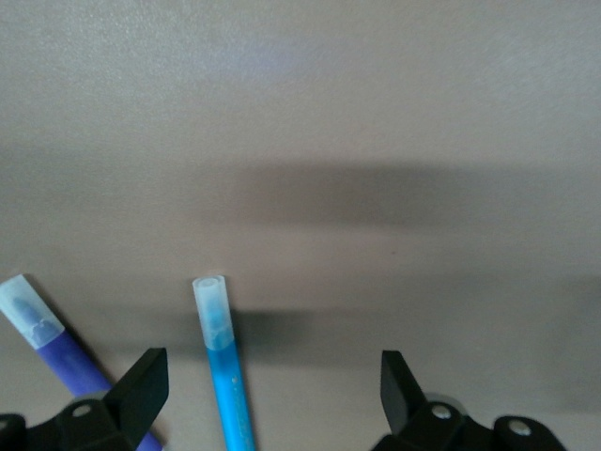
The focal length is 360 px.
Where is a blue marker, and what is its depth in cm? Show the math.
Location: (209, 288)
Edges: (210, 367), (239, 362)
Size in pixels = √((239 − 210)² + (367 − 362)²) = 29 px
True size ≈ 1.5 cm
Depth = focal length × true size / size in pixels = 360 × 1.5 / 29 = 18.6 cm
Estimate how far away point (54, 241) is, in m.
0.176
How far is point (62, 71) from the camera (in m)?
0.155
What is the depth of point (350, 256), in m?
0.186
